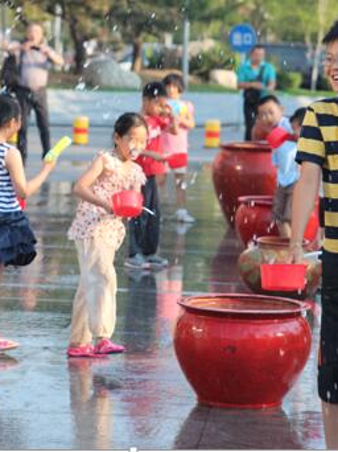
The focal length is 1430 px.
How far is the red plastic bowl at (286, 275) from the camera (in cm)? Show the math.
Edge pixels: (260, 278), (306, 277)
Physical size ~ 18.1 cm
Size in pixels = sqrt((306 - 260)**2 + (278 - 277)**2) = 46 px
Distance = focal length * physical size / size in pixels = 1430 * 18.1 / 46 = 562.7 cm
